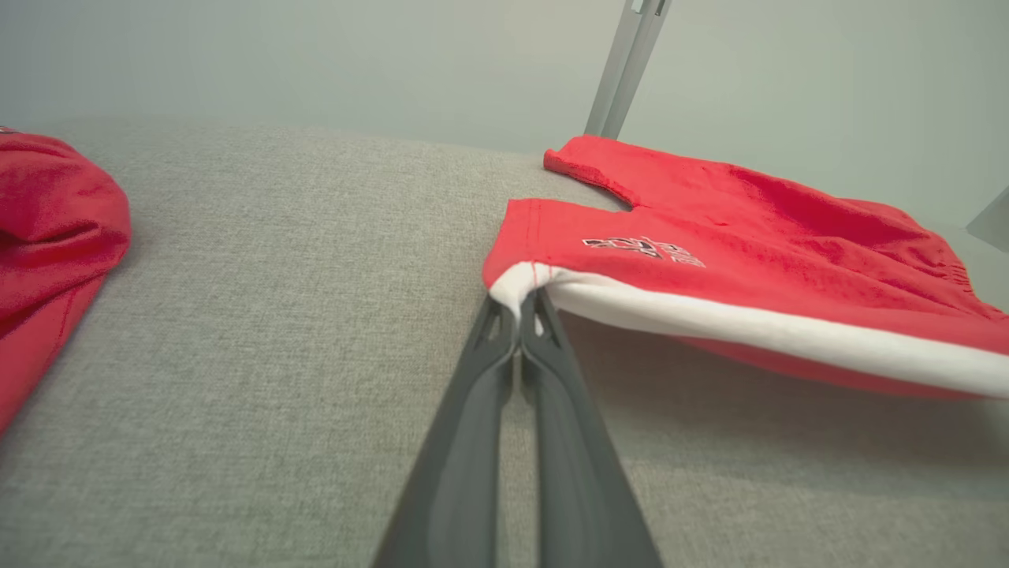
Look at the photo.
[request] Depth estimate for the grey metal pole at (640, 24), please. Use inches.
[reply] 21.5 in from the camera.
